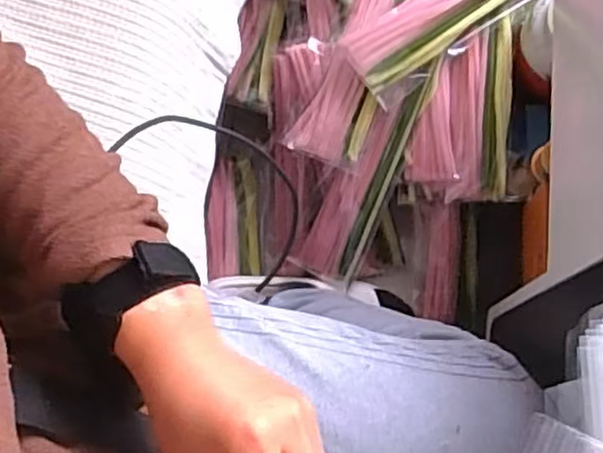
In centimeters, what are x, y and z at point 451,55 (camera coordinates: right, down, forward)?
(17.4, -19.8, 79.2)

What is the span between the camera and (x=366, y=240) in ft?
2.780

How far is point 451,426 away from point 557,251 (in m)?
0.327

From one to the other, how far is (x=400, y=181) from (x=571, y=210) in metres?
0.201

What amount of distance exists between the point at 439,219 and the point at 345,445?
0.462 meters

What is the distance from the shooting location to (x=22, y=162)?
33.9 centimetres

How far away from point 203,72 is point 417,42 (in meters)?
0.261

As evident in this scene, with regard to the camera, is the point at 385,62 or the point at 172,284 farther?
the point at 385,62

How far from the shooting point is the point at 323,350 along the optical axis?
0.485m

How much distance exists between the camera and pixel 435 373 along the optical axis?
0.490 m

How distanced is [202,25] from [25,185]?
1.204 ft

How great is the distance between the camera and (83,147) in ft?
1.165

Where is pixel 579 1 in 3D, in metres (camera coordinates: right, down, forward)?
(0.330, -0.267, 0.806)

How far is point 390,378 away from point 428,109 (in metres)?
0.422

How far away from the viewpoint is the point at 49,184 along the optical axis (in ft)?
1.113

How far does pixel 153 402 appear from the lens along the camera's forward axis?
322mm

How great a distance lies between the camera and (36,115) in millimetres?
345

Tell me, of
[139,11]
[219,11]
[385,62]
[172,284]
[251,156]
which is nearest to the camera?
[172,284]

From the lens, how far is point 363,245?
84.8 cm

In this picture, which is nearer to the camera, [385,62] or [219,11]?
[219,11]

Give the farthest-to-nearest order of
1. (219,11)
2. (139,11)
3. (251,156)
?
(251,156) > (219,11) > (139,11)

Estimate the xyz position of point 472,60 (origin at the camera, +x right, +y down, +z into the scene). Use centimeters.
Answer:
(20.0, -19.5, 80.1)

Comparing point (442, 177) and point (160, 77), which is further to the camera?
point (442, 177)
